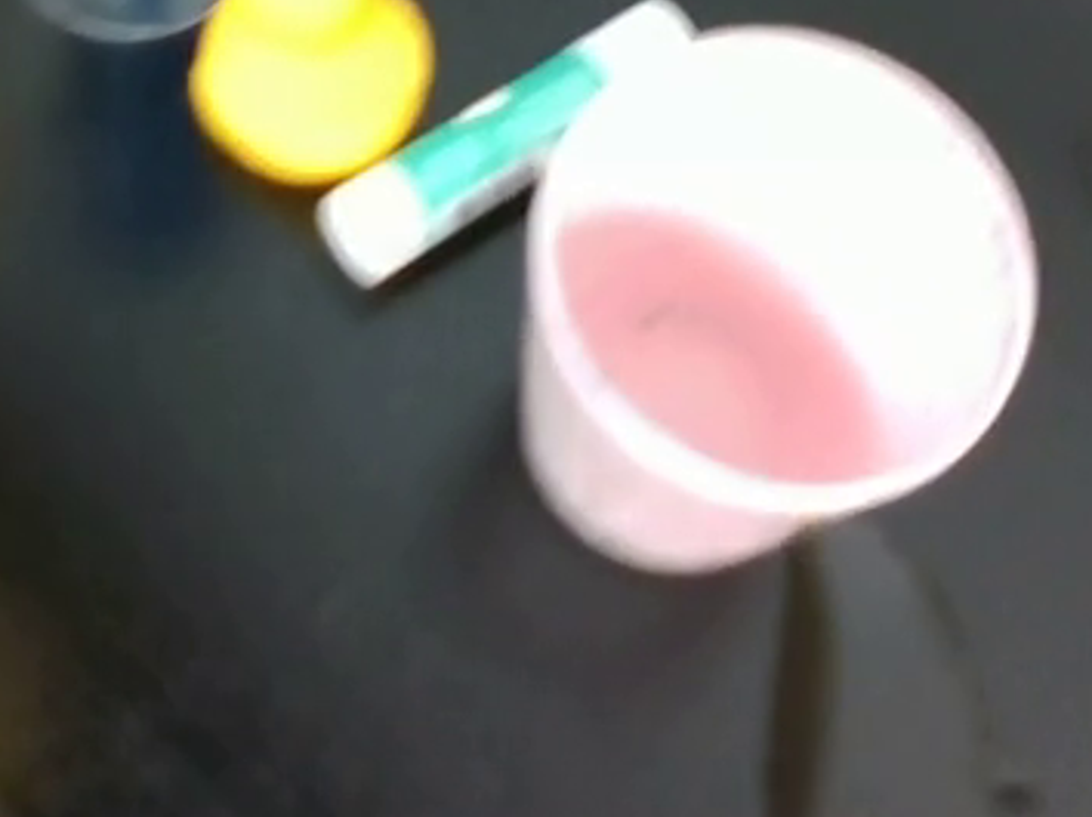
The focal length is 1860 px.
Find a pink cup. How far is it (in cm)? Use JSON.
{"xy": [794, 146], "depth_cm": 34.3}
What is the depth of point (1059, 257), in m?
0.413
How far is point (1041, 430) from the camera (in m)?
0.394
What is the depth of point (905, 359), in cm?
34.2
